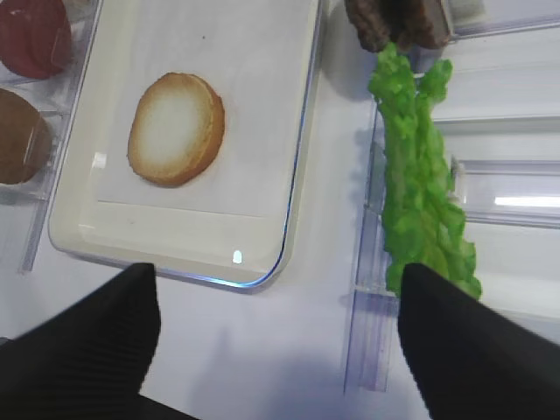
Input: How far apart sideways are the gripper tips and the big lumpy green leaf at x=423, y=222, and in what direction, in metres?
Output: 0.052m to the right.
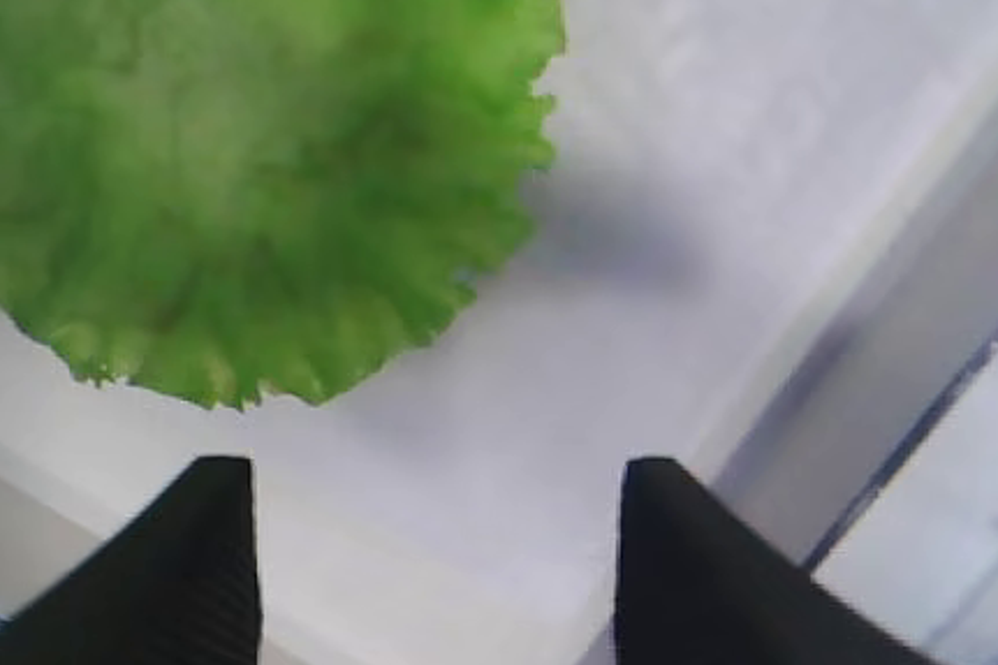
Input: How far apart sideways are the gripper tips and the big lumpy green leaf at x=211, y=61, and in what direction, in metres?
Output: 0.037m to the left.
